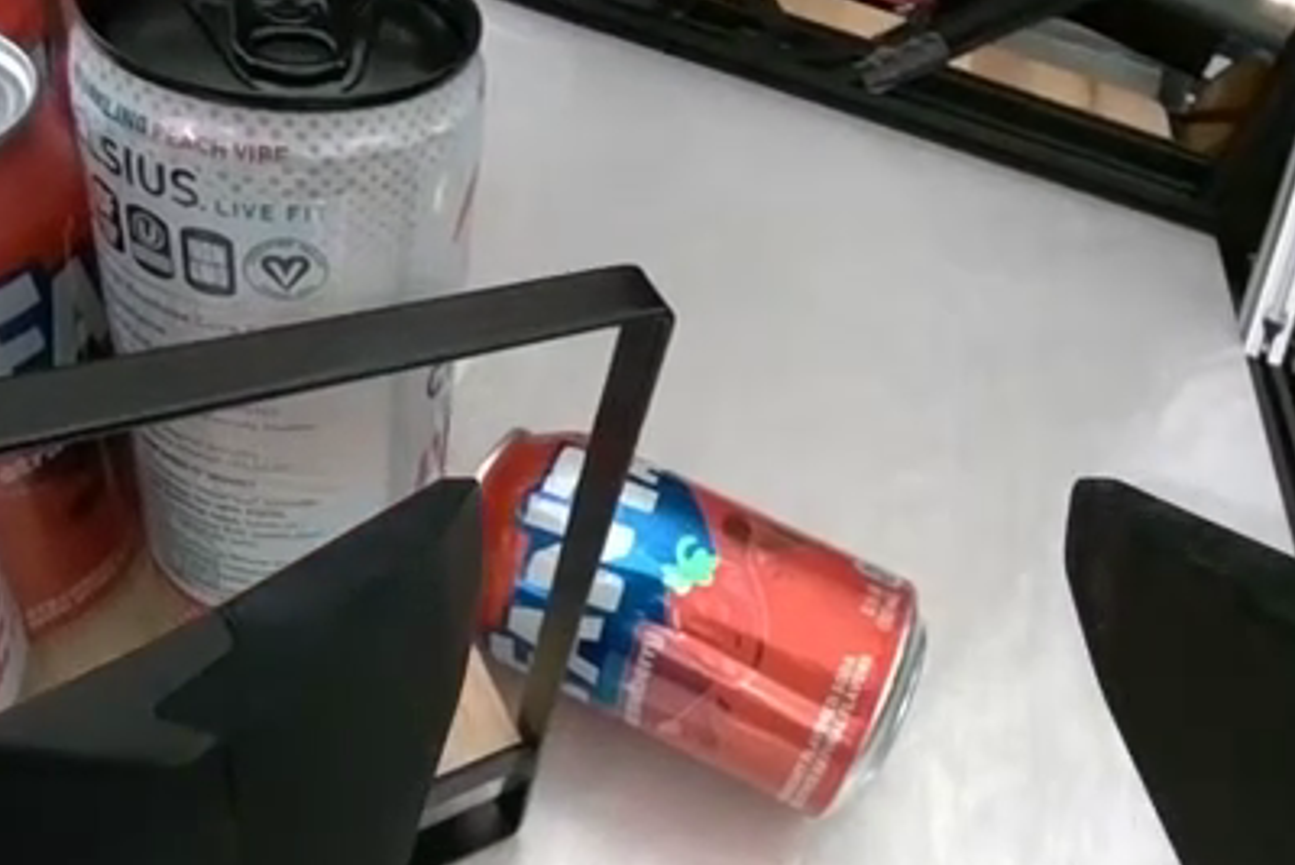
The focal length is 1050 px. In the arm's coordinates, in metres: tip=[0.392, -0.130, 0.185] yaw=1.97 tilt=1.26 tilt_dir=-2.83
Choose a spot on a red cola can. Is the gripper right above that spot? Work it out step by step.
Red cola can: pixel (752, 639)
Going straight down, the gripper lands: below the image
Gap right in the image ≈ 0.041 m
Gap up in the image ≈ 0.077 m
Image right, in the arm's axes = (cos(yaw), sin(yaw)) = (cos(1.97), sin(1.97)) = (-0.389, 0.921)
Image up, in the arm's axes = (-sin(yaw), cos(yaw)) = (-0.921, -0.389)
Move = gap right · image right + gap up · image up = 0.041 · (-0.389, 0.921) + 0.077 · (-0.921, -0.389) = (-0.087, 0.008) m
Target = tip + move = (0.392, -0.130) + (-0.087, 0.008) = (0.305, -0.122) m
Distance to move = √((-0.087)² + 0.008²) = 0.087 m
Lined up (within 0.02 m)? 0.087 ≥ 0.02, so no
